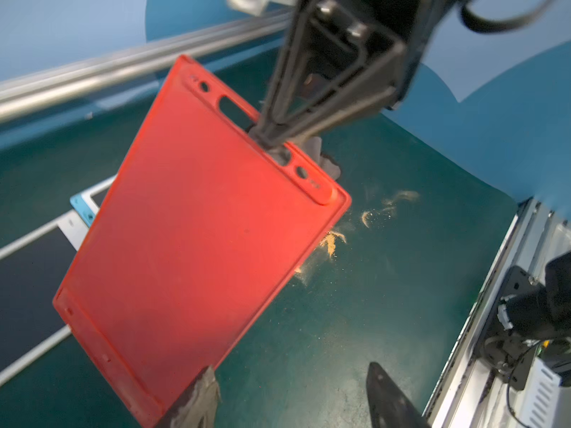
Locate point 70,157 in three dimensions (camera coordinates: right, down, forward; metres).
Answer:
(-0.339, -0.082, 0.393)

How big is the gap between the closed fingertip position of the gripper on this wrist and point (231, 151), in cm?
10.9

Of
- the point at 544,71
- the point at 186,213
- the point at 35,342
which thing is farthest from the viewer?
the point at 544,71

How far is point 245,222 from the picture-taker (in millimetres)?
144

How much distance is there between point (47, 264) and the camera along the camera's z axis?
308mm

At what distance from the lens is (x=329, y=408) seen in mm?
273

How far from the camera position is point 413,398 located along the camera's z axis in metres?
0.291

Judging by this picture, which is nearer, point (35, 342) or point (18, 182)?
point (35, 342)

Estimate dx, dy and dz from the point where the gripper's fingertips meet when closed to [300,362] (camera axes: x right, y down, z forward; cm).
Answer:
(1.6, 12.0, 20.1)

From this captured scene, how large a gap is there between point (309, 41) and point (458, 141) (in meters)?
0.564

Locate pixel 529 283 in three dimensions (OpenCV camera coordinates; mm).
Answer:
(417, 110, 392)

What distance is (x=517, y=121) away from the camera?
1.526ft

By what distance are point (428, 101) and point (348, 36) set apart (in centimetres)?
54.1

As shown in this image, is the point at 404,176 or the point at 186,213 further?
the point at 404,176

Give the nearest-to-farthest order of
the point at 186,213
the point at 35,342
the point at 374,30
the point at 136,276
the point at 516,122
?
the point at 374,30 → the point at 186,213 → the point at 136,276 → the point at 35,342 → the point at 516,122

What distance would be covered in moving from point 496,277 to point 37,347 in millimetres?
651

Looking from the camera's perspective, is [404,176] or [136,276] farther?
[404,176]

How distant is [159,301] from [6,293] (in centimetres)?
26.2

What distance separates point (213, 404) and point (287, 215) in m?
0.086

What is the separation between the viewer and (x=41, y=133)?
409 millimetres

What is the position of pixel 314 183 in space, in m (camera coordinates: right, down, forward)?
(0.016, -0.015, 0.130)

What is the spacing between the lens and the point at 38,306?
0.284 m

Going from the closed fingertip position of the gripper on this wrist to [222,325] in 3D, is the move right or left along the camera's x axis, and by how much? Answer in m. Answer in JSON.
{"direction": "left", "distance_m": 0.045}

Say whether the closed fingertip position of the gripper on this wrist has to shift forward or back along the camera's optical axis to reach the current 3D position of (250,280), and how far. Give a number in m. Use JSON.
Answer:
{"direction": "forward", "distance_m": 0.058}

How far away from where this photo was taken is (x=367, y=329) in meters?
0.326

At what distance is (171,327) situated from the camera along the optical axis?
0.569ft

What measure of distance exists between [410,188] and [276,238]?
0.426 m
